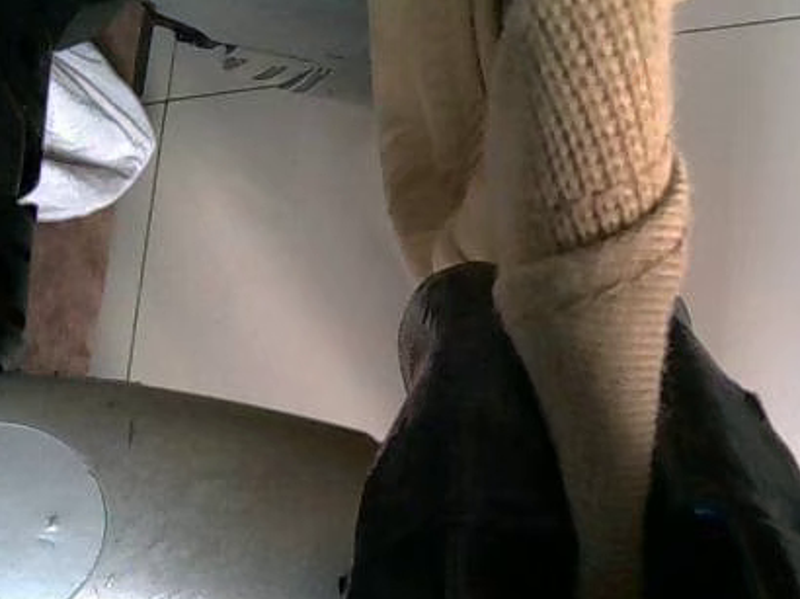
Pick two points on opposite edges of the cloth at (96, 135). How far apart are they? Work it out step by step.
Real span: about 16.7 cm
Edge pixels: (79, 215), (111, 68)
Apparent span = sqrt((111 - 79)^2 + (215 - 68)^2) = 150 px
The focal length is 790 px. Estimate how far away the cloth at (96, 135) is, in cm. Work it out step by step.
Distance from the camera = focal length * real span / apparent span = 790 * 16.7 / 150 = 88.0 cm
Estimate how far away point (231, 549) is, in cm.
20.6
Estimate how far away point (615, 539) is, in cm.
6.1
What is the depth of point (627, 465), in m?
0.061
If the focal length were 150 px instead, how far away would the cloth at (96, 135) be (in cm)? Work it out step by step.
Distance from the camera = focal length * real span / apparent span = 150 * 16.7 / 150 = 16.7 cm
